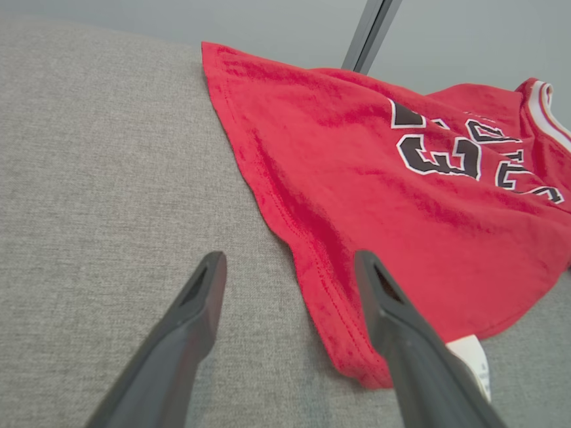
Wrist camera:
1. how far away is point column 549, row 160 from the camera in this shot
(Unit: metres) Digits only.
0.302
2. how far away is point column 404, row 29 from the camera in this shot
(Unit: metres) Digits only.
0.643
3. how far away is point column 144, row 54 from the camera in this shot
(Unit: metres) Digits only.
0.297
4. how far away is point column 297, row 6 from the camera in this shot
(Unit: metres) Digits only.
0.584
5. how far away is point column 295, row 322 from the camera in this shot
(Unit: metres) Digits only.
0.150
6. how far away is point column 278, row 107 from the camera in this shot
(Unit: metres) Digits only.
0.254
